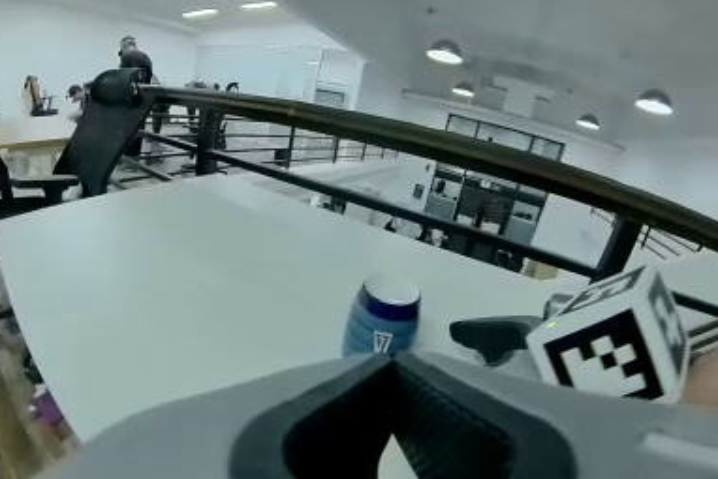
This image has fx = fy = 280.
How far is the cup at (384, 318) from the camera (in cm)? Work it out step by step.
True span: about 6.6 cm
Opposite edges: (348, 314), (417, 322)
Apparent span = sqrt((417 - 348)^2 + (322 - 314)^2) = 69 px
Depth = focal length * true span / apparent span = 280 * 6.6 / 69 = 26.8 cm
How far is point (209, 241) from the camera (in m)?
0.430
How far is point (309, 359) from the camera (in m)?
0.273
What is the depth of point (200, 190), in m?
0.623
